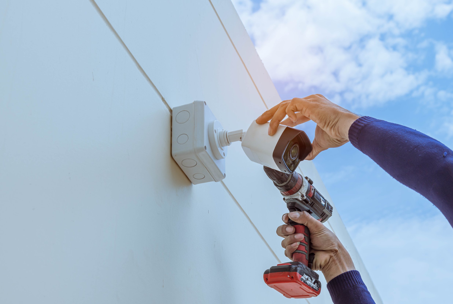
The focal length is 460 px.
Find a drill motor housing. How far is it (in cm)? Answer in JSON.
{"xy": [300, 193], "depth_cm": 93.6}
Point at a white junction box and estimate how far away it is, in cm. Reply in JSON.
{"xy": [196, 143], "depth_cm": 72.3}
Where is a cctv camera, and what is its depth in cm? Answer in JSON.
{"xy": [276, 147], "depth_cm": 73.8}
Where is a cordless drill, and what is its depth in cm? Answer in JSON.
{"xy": [302, 258], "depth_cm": 90.3}
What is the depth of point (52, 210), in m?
0.518
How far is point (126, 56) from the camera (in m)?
0.677
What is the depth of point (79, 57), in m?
0.587
